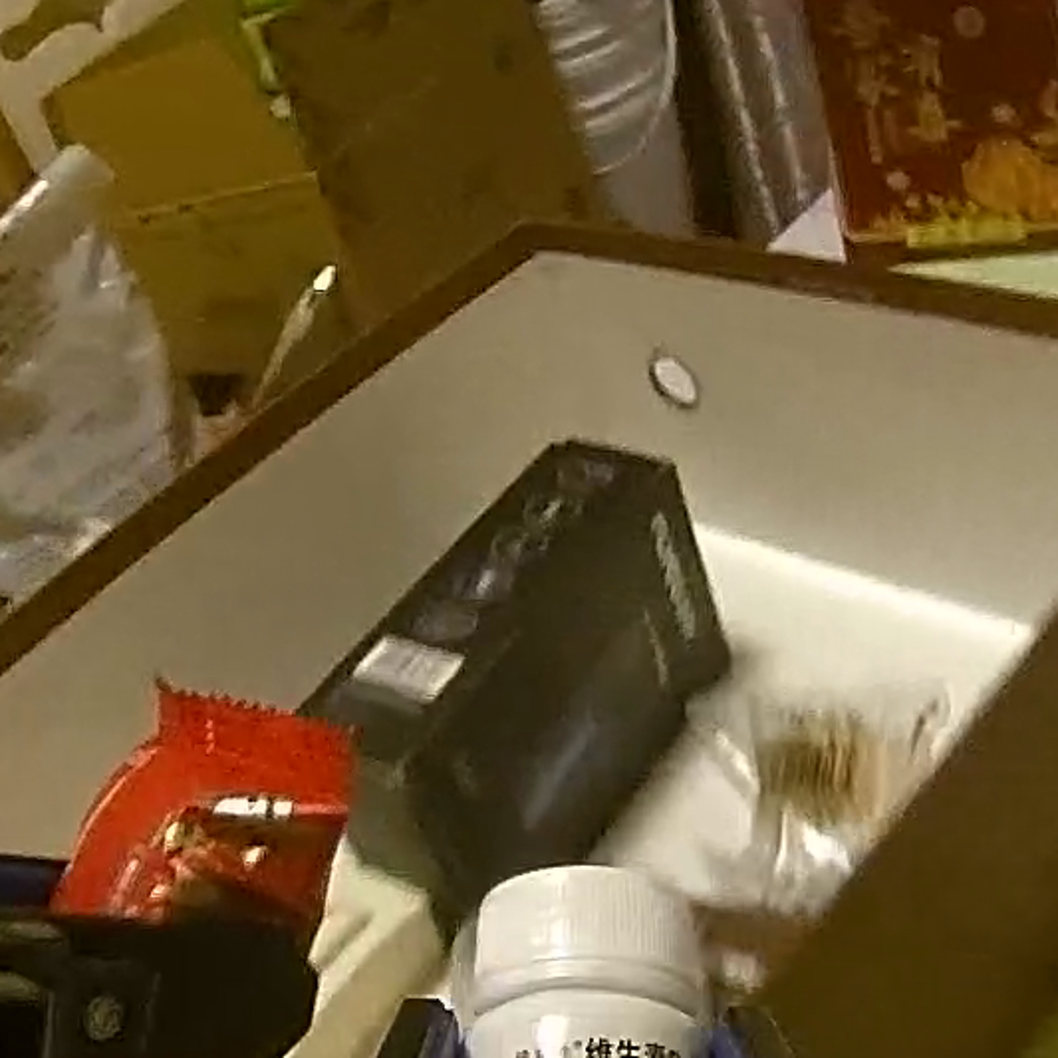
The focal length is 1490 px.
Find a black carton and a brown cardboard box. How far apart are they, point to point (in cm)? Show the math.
Black carton: at (536, 667), depth ≈ 37.8 cm
Brown cardboard box: at (425, 132), depth ≈ 120.6 cm
Gap in the image plane ≈ 48.3 cm
Depth gap = 120.6 − 37.8 = 82.8 cm
Distance = √(gap in the image plane² + depth gap²) = √(48.3² + 82.8²) = 95.9 cm
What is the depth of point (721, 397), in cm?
45.5
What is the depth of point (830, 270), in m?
0.390
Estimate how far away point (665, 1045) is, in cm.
13.4
